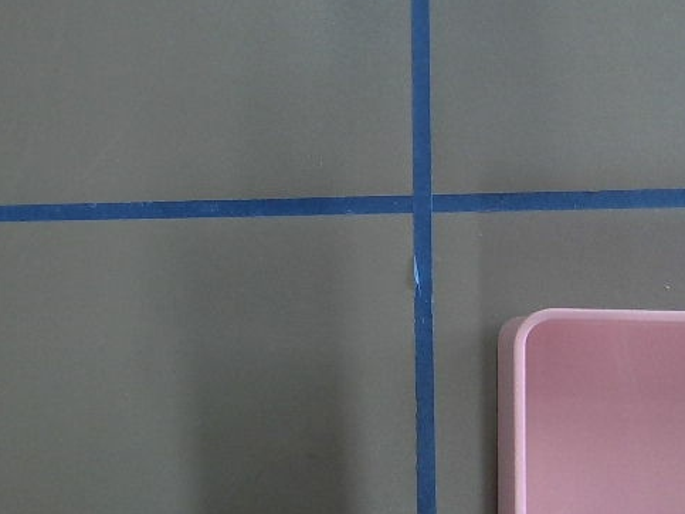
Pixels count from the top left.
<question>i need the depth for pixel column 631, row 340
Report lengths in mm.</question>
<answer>approximately 356 mm</answer>
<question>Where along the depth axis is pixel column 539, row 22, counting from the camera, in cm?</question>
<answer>approximately 36.4 cm</answer>
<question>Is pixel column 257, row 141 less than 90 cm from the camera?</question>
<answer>yes</answer>
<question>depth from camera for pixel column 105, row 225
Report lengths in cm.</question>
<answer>approximately 38.3 cm</answer>
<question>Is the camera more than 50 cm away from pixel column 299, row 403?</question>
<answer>no</answer>
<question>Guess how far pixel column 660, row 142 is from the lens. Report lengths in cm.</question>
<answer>approximately 35.8 cm</answer>
